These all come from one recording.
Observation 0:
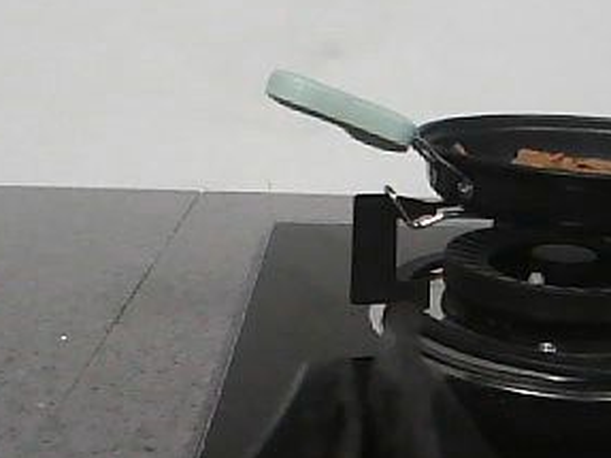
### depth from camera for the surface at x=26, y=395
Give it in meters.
0.421

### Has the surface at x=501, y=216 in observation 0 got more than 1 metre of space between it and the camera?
no

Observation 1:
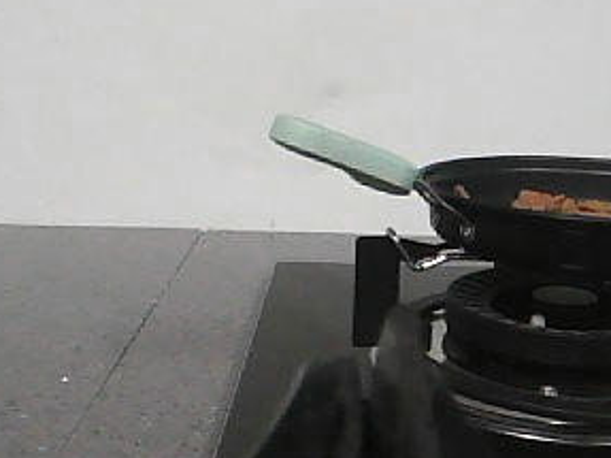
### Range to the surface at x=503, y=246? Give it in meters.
0.419

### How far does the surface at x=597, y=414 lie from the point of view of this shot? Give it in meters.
0.397

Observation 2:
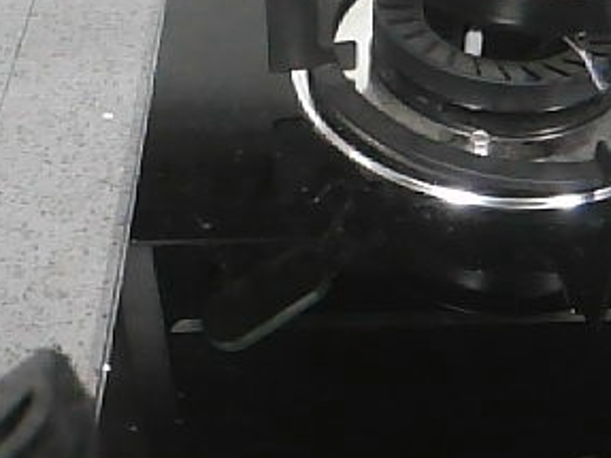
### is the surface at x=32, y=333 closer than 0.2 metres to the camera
no

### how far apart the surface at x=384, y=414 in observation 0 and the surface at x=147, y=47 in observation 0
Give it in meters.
0.648

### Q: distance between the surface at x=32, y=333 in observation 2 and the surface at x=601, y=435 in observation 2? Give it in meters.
0.187

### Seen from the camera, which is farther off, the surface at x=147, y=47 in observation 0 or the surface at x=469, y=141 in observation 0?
surface at x=147, y=47 in observation 0

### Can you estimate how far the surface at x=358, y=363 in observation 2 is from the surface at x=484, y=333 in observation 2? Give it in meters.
0.044

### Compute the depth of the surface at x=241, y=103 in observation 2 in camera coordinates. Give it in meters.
0.434

